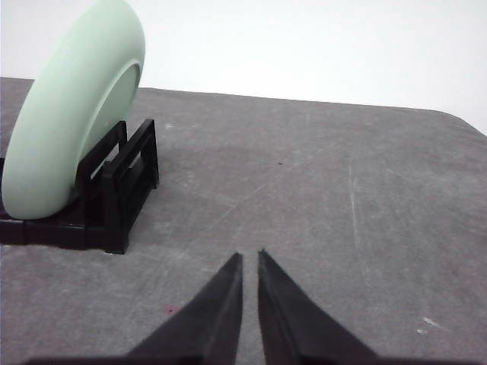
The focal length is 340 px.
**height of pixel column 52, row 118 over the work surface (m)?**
0.129

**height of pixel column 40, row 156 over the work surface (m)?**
0.105

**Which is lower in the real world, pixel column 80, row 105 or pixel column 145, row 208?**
pixel column 145, row 208

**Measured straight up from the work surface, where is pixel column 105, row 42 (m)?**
0.167

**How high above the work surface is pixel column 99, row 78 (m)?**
0.147

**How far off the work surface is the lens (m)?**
0.214

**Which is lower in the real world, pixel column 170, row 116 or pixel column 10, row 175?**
pixel column 170, row 116

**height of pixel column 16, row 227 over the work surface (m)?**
0.019

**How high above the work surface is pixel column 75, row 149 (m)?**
0.102

